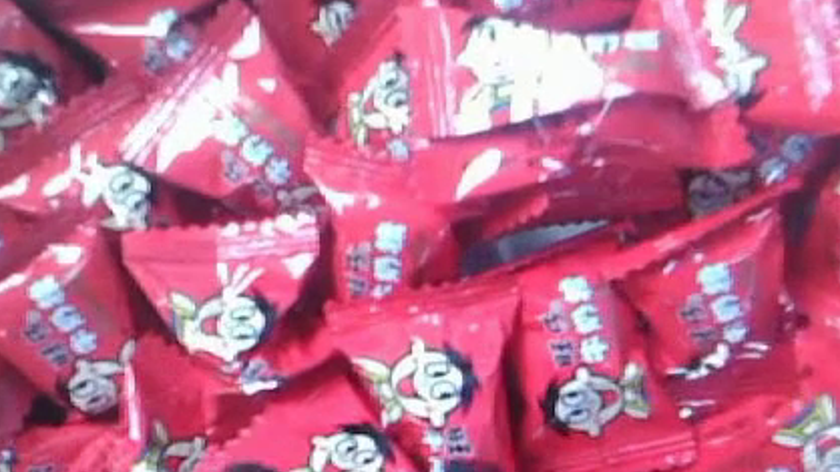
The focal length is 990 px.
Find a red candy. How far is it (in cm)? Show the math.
Pixel: (55, 312)
Opposite edges: (13, 256), (117, 406)
Size in pixels = √((117 - 13)² + (406 - 256)²) = 183 px
True size ≈ 3.0 cm
Depth = focal length · true size / size in pixels = 990 · 3.0 / 183 = 16.2 cm
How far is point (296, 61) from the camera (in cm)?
16.6
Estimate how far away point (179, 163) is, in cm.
15.6
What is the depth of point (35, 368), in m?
0.16
